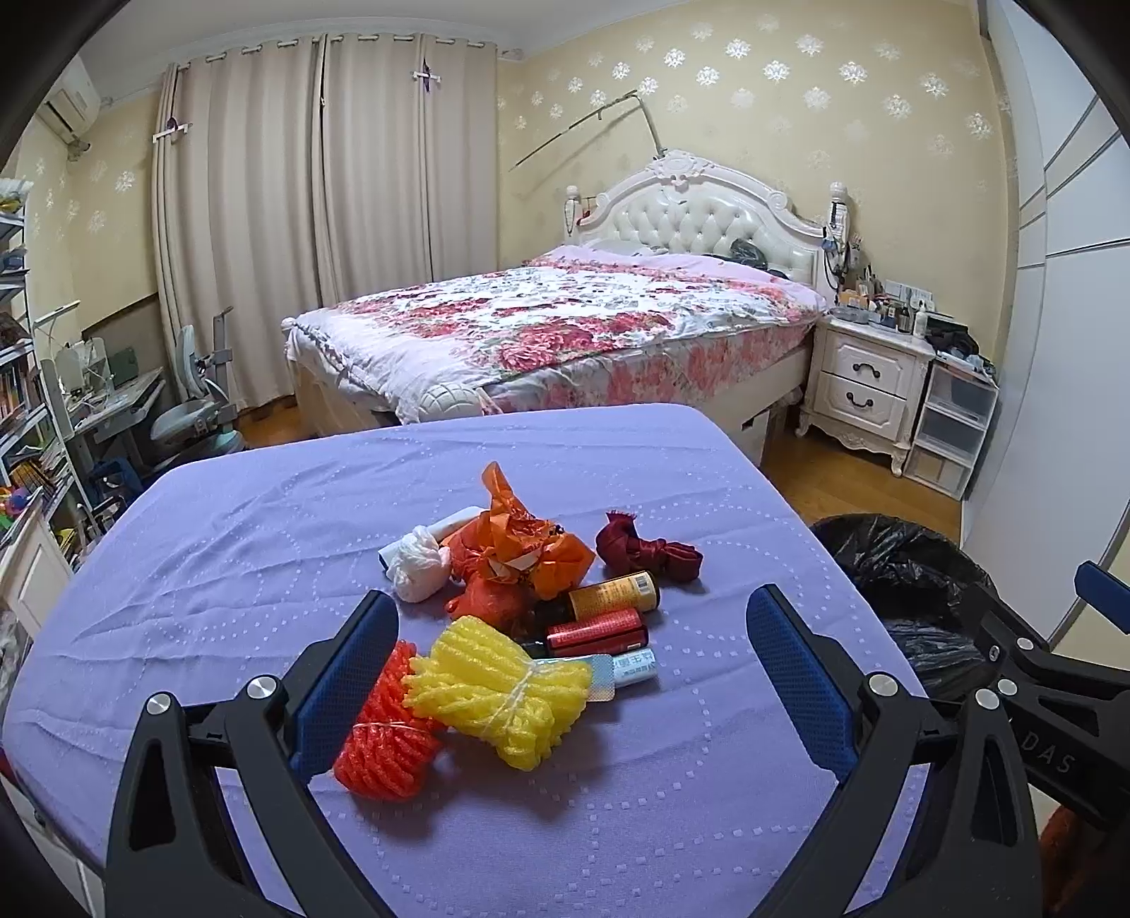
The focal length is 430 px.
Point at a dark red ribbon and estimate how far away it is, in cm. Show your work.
Position in the image: (621, 549)
Edge pixels: (599, 532), (693, 580)
Span in pixels = √((693 - 599)² + (580 - 532)²) = 106 px
Physical span ≈ 6.8 cm
Depth = focal length × physical span / span in pixels = 430 × 6.8 / 106 = 27.6 cm
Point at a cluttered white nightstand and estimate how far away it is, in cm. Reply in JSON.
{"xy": [869, 371], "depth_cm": 141.4}
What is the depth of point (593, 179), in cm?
247.0
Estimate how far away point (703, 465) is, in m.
0.385
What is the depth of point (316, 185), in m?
1.876
